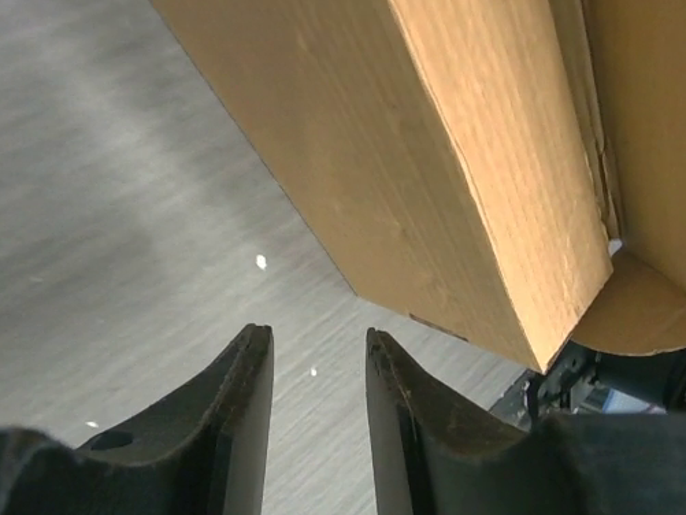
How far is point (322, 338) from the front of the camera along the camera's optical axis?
9.33 inches

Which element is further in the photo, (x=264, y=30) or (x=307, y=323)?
(x=307, y=323)

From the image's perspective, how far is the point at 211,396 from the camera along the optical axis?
0.092 m

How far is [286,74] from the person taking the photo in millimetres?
139

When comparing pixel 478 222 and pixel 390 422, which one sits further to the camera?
pixel 478 222

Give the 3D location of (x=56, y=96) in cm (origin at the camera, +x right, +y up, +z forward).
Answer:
(-7.8, 4.4, 14.5)

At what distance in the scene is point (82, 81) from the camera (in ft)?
0.486

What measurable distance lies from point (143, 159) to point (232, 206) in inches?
1.41

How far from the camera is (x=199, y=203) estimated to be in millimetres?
181

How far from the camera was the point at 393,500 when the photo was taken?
0.084 metres

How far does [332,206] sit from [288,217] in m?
0.029

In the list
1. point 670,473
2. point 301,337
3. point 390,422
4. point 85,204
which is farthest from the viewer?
point 301,337

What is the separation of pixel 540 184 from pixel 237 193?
100 millimetres

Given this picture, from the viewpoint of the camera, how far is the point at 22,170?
0.470 feet

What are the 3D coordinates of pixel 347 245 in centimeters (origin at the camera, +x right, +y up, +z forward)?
(0.1, 0.4, 20.4)

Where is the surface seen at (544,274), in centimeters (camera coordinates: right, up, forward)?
(6.0, -0.5, 16.1)

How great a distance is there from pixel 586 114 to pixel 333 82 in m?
0.074

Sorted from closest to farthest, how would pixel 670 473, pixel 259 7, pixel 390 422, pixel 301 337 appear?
pixel 670 473 < pixel 390 422 < pixel 259 7 < pixel 301 337

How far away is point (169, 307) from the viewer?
18.3 cm

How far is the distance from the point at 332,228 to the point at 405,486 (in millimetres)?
136

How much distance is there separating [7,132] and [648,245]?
0.651 feet

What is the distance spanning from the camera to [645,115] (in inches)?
5.66

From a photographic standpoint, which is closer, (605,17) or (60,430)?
(605,17)
